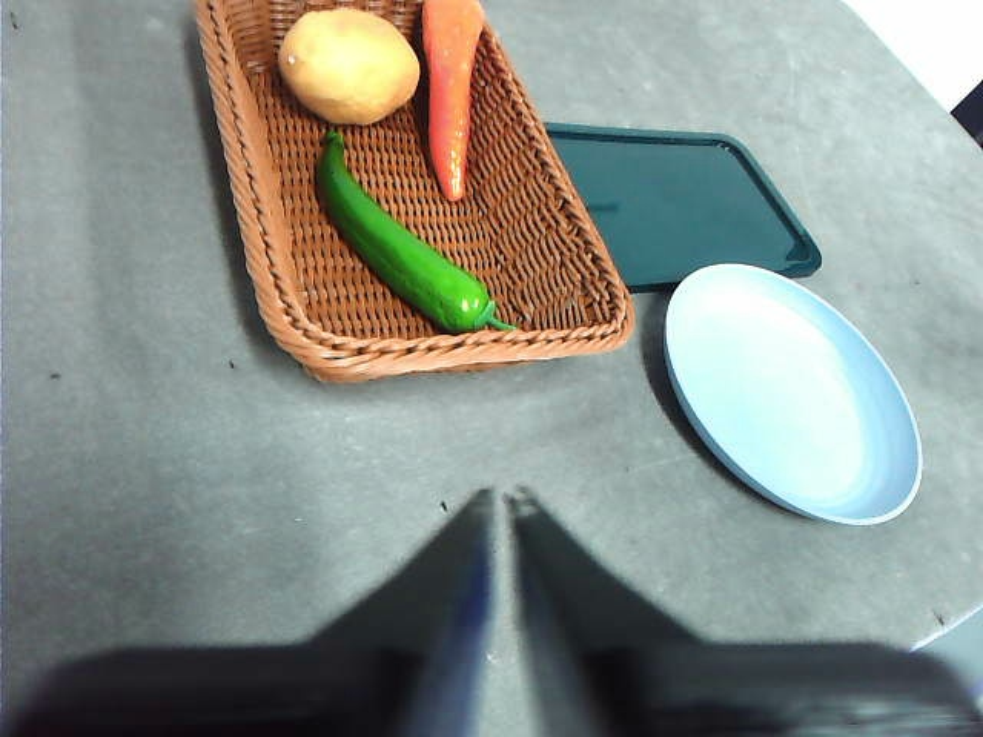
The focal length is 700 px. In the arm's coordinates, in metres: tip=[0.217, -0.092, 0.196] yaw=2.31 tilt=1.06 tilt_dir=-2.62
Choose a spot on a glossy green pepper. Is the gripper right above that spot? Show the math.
Glossy green pepper: at (397, 243)
Going straight down, the gripper lands at: (331, 720)
Error right in the picture ≈ -0.006 m, after correcting for the viewing angle (in raw pixels, the point is right of the landing spot)
Error up in the picture ≈ 0.223 m
Picture right, in the arm's axes = (cos(yaw), sin(yaw)) = (cos(2.31), sin(2.31)) = (-0.674, 0.739)
Picture up, in the arm's axes = (-sin(yaw), cos(yaw)) = (-0.739, -0.674)
Move = error right × picture right + error up × picture up = -0.006 × (-0.674, 0.739) + 0.223 × (-0.739, -0.674) = (-0.161, -0.155) m
New position = tip + move = (0.217, -0.092) + (-0.161, -0.155) = (0.056, -0.247) m
Length of the move = √((-0.161)² + (-0.155)²) = 0.223 m
Lined up (within 0.02 m)? 0.223 ≥ 0.02, so no
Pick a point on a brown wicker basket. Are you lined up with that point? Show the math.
Brown wicker basket: at (268, 231)
Going straight down, the gripper lands at: (331, 720)
Error right in the picture ≈ -0.068 m
Error up in the picture ≈ 0.187 m
Picture right, in the arm's axes = (cos(yaw), sin(yaw)) = (cos(2.31), sin(2.31)) = (-0.674, 0.739)
Picture up, in the arm's axes = (-sin(yaw), cos(yaw)) = (-0.739, -0.674)
Move = error right × picture right + error up × picture up = -0.068 × (-0.674, 0.739) + 0.187 × (-0.739, -0.674) = (-0.092, -0.176) m
New position = tip + move = (0.217, -0.092) + (-0.092, -0.176) = (0.125, -0.268) m
Length of the move = √((-0.092)² + (-0.176)²) = 0.199 m
Lined up (within 0.02 m)? 0.199 ≥ 0.02, so no
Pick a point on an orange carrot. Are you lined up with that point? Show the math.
Orange carrot: at (450, 89)
Going straight down, the gripper lands at: (331, 720)
Error right in the picture ≈ 0.011 m
Error up in the picture ≈ 0.346 m
Picture right, in the arm's axes = (cos(yaw), sin(yaw)) = (cos(2.31), sin(2.31)) = (-0.674, 0.739)
Picture up, in the arm's axes = (-sin(yaw), cos(yaw)) = (-0.739, -0.674)
Move = error right × picture right + error up × picture up = 0.011 × (-0.674, 0.739) + 0.346 × (-0.739, -0.674) = (-0.263, -0.225) m
New position = tip + move = (0.217, -0.092) + (-0.263, -0.225) = (-0.046, -0.317) m
Length of the move = √((-0.263)² + (-0.225)²) = 0.346 m
Lined up (within 0.02 m)? 0.346 ≥ 0.02, so no
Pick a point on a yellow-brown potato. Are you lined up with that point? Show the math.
Yellow-brown potato: at (350, 65)
Going straight down, the gripper lands at: (331, 720)
Error right in the picture ≈ -0.050 m, after correcting for the viewing angle (in raw pixels, the point is right of the landing spot)
Error up in the picture ≈ 0.320 m
Picture right, in the arm's axes = (cos(yaw), sin(yaw)) = (cos(2.31), sin(2.31)) = (-0.674, 0.739)
Picture up, in the arm's axes = (-sin(yaw), cos(yaw)) = (-0.739, -0.674)
Move = error right × picture right + error up × picture up = -0.050 × (-0.674, 0.739) + 0.320 × (-0.739, -0.674) = (-0.203, -0.253) m
New position = tip + move = (0.217, -0.092) + (-0.203, -0.253) = (0.014, -0.345) m
Length of the move = √((-0.203)² + (-0.253)²) = 0.324 m
Lined up (within 0.02 m)? 0.324 ≥ 0.02, so no
